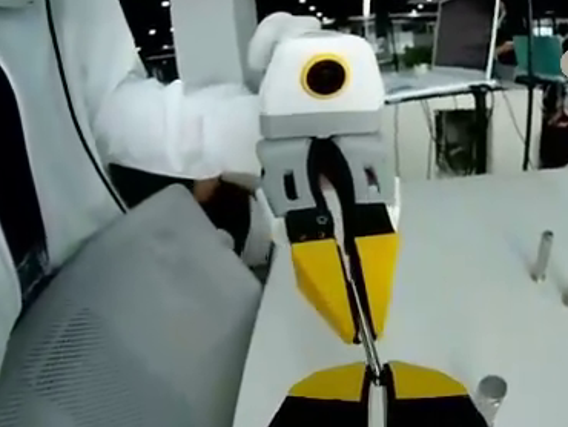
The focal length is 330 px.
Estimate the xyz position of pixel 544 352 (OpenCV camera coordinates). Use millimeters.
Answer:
(224, 128, 203)

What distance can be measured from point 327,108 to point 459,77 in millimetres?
626

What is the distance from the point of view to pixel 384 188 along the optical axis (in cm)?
16.9

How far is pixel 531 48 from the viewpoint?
1233 mm

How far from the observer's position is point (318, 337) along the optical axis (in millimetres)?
310

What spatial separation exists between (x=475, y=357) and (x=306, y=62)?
0.270 metres

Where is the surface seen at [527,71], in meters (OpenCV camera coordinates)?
(1.331, -0.845, 1.350)

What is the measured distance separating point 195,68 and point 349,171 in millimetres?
5110

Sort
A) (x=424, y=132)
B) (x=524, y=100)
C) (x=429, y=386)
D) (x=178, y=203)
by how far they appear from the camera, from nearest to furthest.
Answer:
1. (x=429, y=386)
2. (x=178, y=203)
3. (x=424, y=132)
4. (x=524, y=100)

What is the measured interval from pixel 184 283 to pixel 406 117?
3.522 ft

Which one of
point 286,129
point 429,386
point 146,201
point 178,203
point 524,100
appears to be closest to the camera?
point 429,386

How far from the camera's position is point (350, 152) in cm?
19.0

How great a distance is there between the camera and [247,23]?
457.9 centimetres

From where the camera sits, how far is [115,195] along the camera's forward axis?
0.318 meters

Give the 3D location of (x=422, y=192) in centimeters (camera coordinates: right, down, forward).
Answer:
(24.5, -3.8, 54.3)

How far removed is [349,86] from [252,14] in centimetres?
552.1

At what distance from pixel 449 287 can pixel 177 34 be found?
5339 millimetres

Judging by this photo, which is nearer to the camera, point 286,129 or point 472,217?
point 286,129

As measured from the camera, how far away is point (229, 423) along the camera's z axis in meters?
0.275

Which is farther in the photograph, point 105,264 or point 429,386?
point 105,264

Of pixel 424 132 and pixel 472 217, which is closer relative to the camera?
pixel 472 217

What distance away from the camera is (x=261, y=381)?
27.5 cm

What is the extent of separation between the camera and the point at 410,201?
0.521 meters
